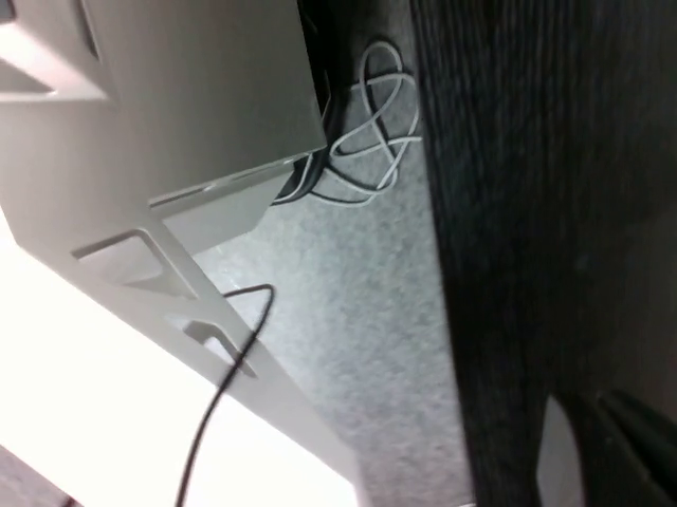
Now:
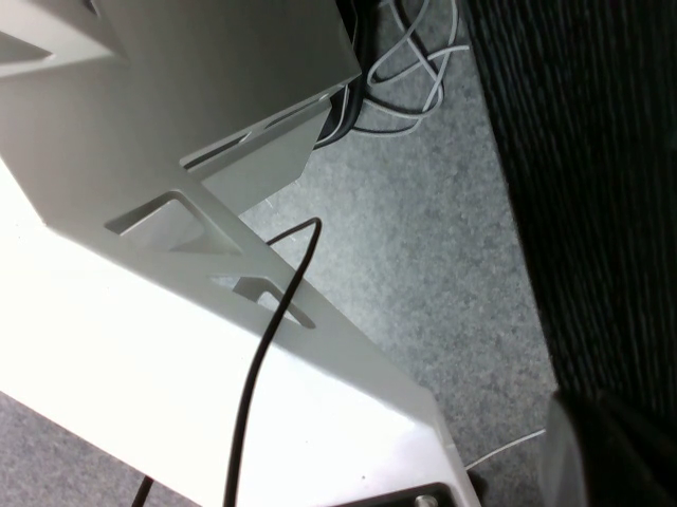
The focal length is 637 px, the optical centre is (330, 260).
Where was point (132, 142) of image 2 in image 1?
[109, 179]
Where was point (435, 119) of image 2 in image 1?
[387, 198]
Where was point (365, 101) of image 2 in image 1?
[325, 170]
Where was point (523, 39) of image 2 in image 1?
[468, 162]
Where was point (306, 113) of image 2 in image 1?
[269, 172]
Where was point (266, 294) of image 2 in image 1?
[212, 338]
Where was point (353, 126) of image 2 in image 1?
[311, 190]
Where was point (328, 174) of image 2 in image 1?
[280, 231]
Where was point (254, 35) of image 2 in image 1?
[235, 97]
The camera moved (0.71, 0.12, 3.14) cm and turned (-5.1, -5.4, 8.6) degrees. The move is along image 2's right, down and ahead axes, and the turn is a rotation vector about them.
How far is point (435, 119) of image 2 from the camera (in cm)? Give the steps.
Match in image 1: (387, 198)
Lens distortion: small
Corrected for the turn = (387, 198) rotated by (5.1, 5.4, -8.6) degrees = (435, 126)
Shift in y = 126 − 119 = 7 px, too small to triangulate
Depth by eye ≈ 90.1 cm
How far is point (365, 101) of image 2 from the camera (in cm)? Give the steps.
Match in image 1: (325, 170)
Lens distortion: small
Corrected for the turn = (325, 170) rotated by (5.1, 5.4, -8.6) degrees = (367, 108)
Shift in y = 108 − 101 = 7 px, too small to triangulate
Depth by eye ≈ 91.2 cm
